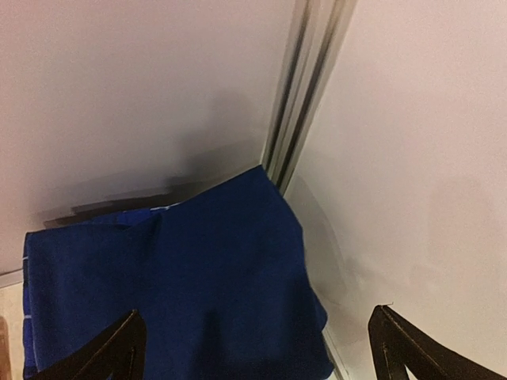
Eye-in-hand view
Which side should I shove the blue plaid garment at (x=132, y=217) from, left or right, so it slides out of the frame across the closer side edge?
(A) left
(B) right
(B) right
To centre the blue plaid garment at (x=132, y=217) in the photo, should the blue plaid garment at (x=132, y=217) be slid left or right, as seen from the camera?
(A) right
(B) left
(A) right
